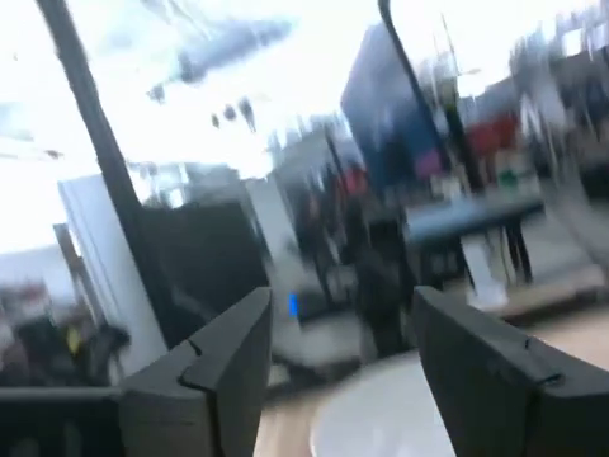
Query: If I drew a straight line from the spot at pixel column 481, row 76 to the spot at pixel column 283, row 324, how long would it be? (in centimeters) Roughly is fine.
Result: approximately 405 cm
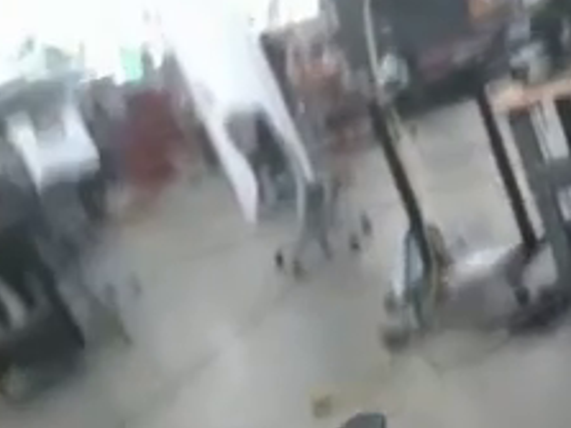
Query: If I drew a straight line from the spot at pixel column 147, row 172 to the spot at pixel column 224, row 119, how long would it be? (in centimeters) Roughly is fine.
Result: approximately 52 cm
